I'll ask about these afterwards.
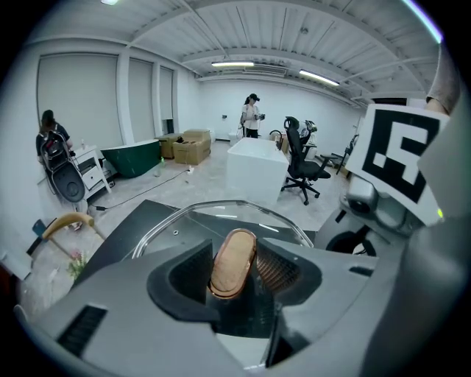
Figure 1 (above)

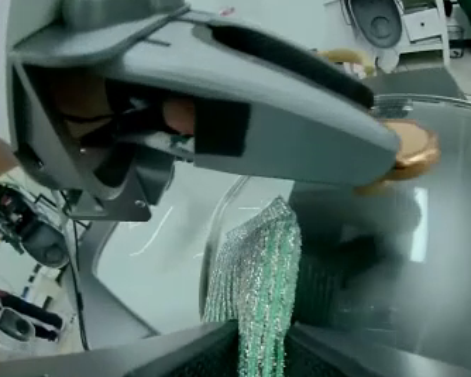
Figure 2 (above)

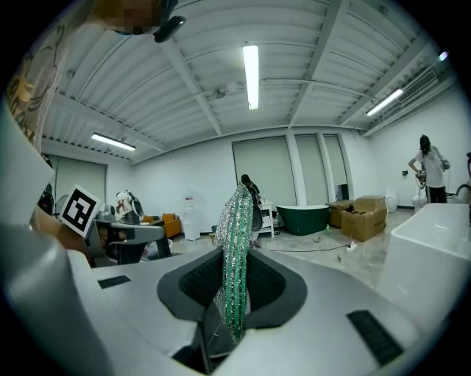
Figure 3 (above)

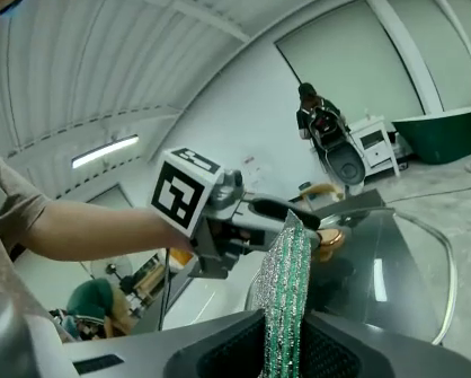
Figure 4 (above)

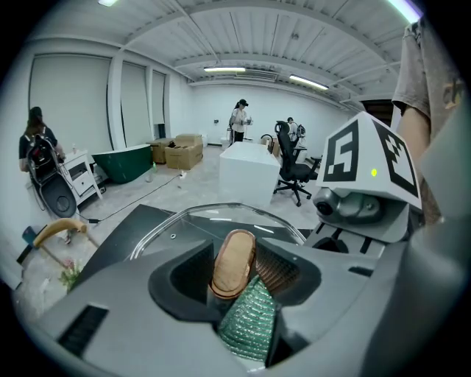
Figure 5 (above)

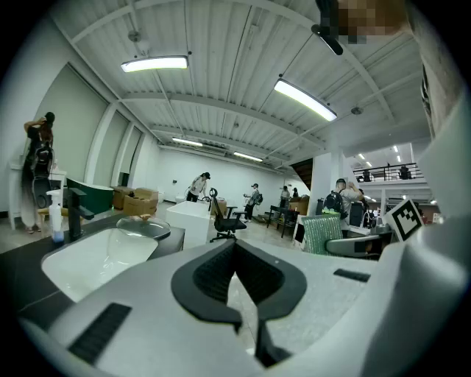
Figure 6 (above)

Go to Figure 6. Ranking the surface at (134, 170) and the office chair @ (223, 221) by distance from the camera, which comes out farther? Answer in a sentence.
I think the surface at (134, 170).

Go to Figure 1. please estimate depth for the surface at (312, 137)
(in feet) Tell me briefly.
Depth: 12.0 ft.

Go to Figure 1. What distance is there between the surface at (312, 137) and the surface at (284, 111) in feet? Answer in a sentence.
My estimate is 4.9 ft.

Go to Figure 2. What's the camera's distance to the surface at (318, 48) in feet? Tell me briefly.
Looks like 7.4 ft.

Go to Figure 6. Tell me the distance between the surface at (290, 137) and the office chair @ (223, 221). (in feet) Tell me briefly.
Straight line: 10.2 ft.

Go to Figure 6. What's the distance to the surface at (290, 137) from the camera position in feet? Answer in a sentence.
That's 10.1 ft.

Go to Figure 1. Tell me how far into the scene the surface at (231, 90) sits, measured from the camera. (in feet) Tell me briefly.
About 11.6 ft from the camera.

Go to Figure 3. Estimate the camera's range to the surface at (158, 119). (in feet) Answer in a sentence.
It's about 6.3 ft away.

